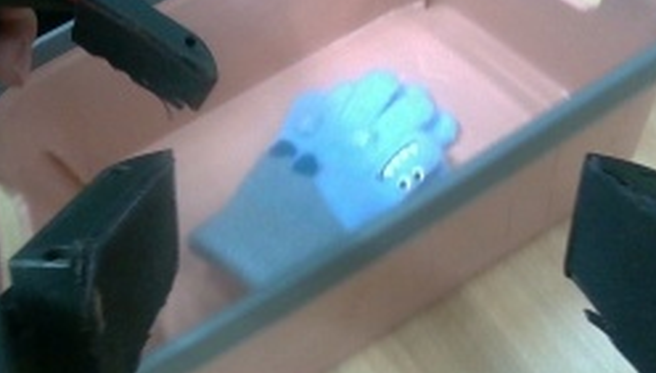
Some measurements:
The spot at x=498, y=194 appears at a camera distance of 195 mm.
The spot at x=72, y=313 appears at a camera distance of 65 mm.
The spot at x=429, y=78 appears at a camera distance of 314 mm.
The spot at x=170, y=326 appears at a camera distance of 258 mm.
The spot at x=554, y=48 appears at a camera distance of 279 mm.
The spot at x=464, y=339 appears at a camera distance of 230 mm.
